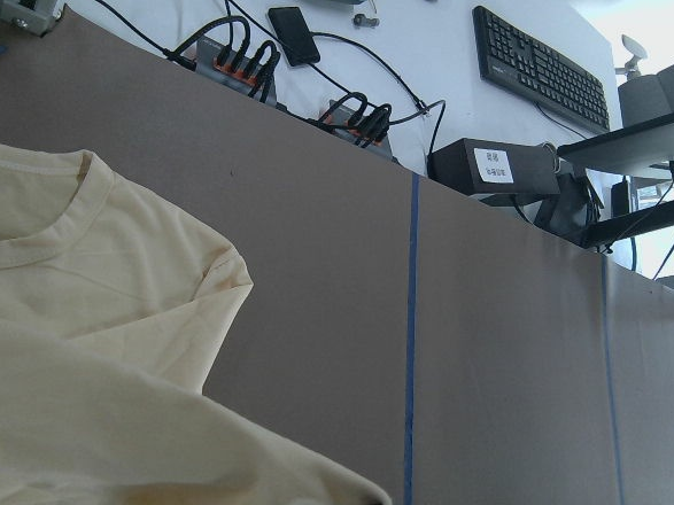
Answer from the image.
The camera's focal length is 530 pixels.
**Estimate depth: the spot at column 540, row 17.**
roughly 1138 millimeters

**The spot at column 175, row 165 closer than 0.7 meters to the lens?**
yes

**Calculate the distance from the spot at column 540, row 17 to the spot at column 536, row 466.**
roughly 941 millimeters

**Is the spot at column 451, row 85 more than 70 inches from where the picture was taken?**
no

